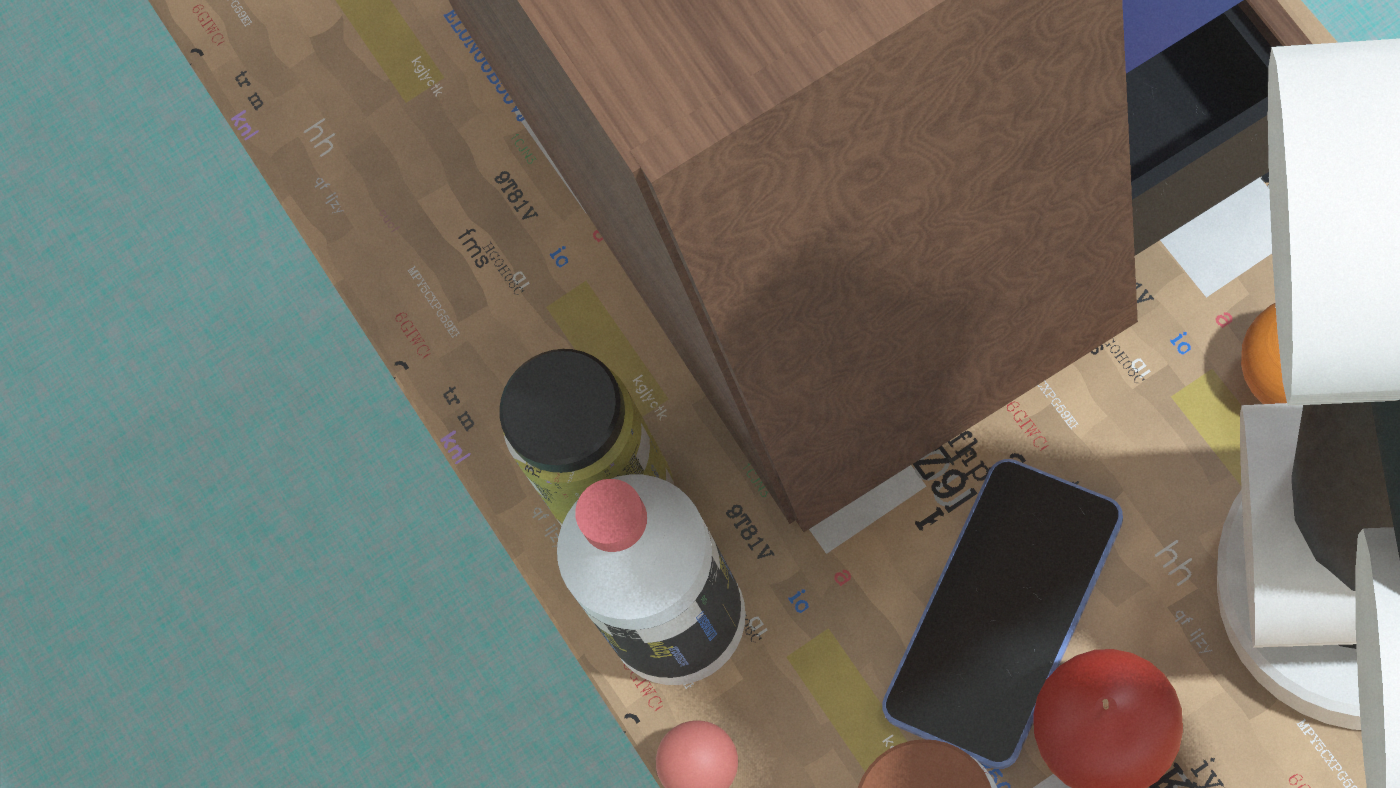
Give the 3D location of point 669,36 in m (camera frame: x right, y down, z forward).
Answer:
(-0.011, -0.131, 1.014)

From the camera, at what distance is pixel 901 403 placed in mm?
1311

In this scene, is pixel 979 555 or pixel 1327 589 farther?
pixel 979 555

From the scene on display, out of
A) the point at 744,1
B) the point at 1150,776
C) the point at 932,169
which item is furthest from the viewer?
the point at 1150,776

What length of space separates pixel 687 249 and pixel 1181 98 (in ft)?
1.472

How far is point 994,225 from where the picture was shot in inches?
47.03

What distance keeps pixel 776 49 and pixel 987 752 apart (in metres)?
0.449

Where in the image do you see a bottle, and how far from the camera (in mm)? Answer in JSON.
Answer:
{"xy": [651, 578], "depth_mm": 1244}

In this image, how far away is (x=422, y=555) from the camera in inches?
93.20

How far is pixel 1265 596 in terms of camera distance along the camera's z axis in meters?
1.196

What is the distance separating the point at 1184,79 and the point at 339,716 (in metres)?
1.152

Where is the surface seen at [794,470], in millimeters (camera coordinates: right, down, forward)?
(45, 36, 1308)

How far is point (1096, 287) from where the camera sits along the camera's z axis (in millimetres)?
1323

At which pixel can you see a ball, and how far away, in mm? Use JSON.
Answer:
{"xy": [696, 757], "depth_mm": 1314}

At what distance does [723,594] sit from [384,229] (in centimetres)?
30.9

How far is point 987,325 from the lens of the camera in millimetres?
1287

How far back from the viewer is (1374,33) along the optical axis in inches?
94.04

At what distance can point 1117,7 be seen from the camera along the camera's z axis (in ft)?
3.550

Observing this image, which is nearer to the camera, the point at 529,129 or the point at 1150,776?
the point at 1150,776
